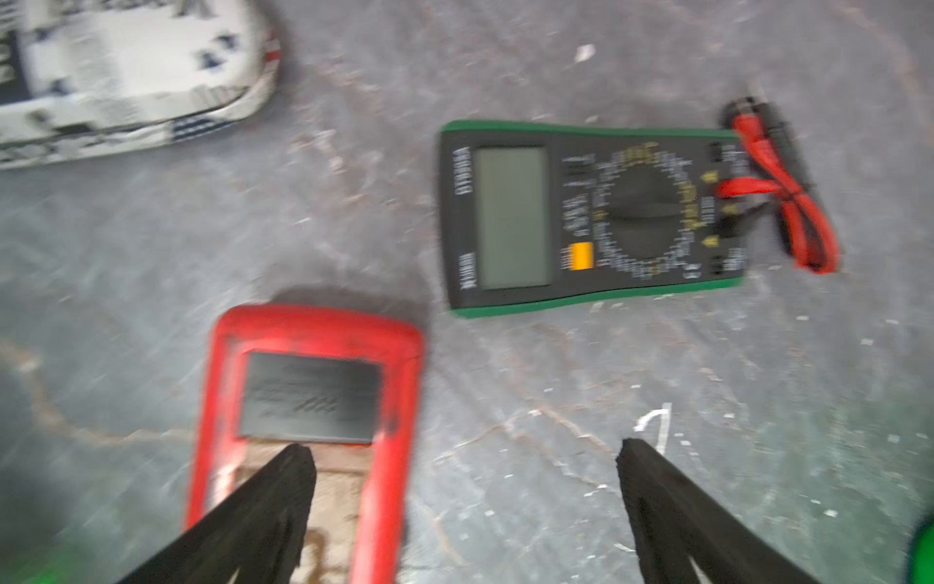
* **fingertip proximity the red multimeter at 313,374 or the green-edged black multimeter at 582,213:** The red multimeter
